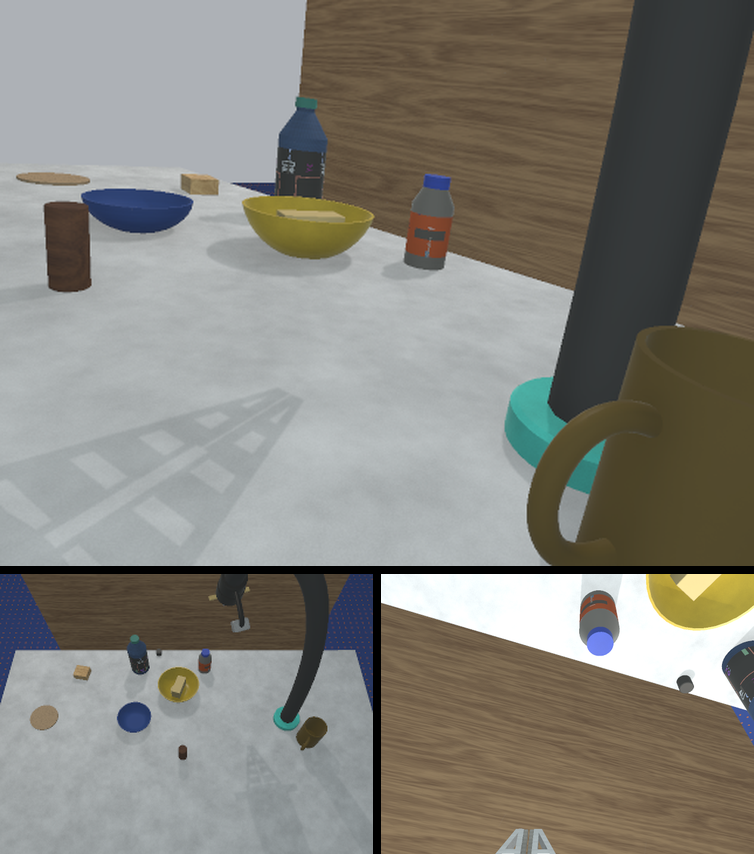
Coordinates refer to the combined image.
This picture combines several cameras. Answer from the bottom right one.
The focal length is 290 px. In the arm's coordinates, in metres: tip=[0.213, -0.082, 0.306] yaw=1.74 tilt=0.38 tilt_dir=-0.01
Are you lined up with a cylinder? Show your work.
Cylinder: at (684, 684)
Going straight down, the gripper lands at: (565, 593)
Offset right in the image ≈ 0.195 m
Offset up in the image ≈ -0.119 m
Image right, in the arm's axes = (cos(yaw), sin(yaw)) = (cos(1.74), sin(1.74)) = (-0.168, 0.986)
Image up, in the arm's axes = (-sin(yaw), cos(yaw)) = (-0.986, -0.168)
Move = offset right × image right + offset up × image up = 0.195 × (-0.168, 0.986) + (-0.119) × (-0.986, -0.168) = (0.085, 0.212) m
Target = tip + move = (0.213, -0.082) + (0.085, 0.212) = (0.298, 0.130) m
Length of the move = √(0.085² + 0.212²) = 0.228 m
Lined up (within 0.02 m)? 0.228 ≥ 0.02, so no
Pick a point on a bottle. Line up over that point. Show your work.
Bottle: at (598, 623)
Going straight down, the gripper lands at: (565, 593)
Offset right in the image ≈ 0.043 m
Offset up in the image ≈ 0.000 m
Image right, in the arm's axes = (cos(yaw), sin(yaw)) = (cos(1.74), sin(1.74)) = (-0.168, 0.986)
Image up, in the arm's axes = (-sin(yaw), cos(yaw)) = (-0.986, -0.168)
Move = offset right × image right + offset up × image up = 0.043 × (-0.168, 0.986) + 0.000 × (-0.986, -0.168) = (-0.007, 0.042) m
Target = tip + move = (0.213, -0.082) + (-0.007, 0.042) = (0.206, -0.040) m
Length of the move = √((-0.007)² + 0.042²) = 0.043 m
Lined up to begin with (within 0.02 m)? 0.043 ≥ 0.02, so no
